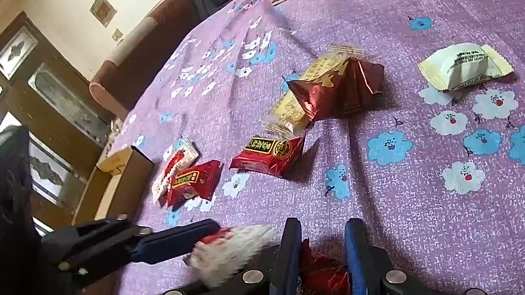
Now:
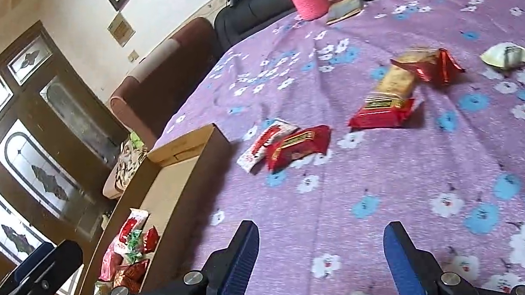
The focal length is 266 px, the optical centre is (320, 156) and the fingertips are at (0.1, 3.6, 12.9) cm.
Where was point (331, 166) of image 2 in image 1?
[210, 218]
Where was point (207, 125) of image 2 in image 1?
[128, 146]
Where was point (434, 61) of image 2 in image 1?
[332, 82]
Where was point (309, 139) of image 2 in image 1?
[191, 183]
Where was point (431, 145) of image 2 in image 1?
[307, 216]
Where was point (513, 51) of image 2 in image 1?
[470, 60]
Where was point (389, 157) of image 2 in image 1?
[260, 222]
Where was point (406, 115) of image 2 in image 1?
[285, 164]
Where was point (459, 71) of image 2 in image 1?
[373, 95]
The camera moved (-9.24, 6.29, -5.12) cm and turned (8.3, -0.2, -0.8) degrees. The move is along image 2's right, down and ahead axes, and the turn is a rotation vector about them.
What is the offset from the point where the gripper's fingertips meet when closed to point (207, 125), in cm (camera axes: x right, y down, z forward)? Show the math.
Match in image 1: (128, 146)
Lens distortion: too large to triangulate
Depth by eye ≈ 32.1 cm
Right of the camera ≈ -14.6 cm
Down from the camera ≈ -4.0 cm
From the fingertips = (right, down, depth) − fingertips = (-14.6, -4.0, 32.1) − (0.1, 3.6, 12.9) = (-14.7, -7.6, 19.2) cm
If I closed now, would that point be between the fingertips? no
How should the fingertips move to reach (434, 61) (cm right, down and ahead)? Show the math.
Match in image 1: (332, 82)
Lens distortion: too large to triangulate
Depth by eye ≈ 20.9 cm
Right of the camera ≈ 10.1 cm
Down from the camera ≈ -8.4 cm
From the fingertips = (right, down, depth) − fingertips = (10.1, -8.4, 20.9) − (0.1, 3.6, 12.9) = (10.0, -12.0, 8.0) cm
If I closed now, would that point be between the fingertips? no
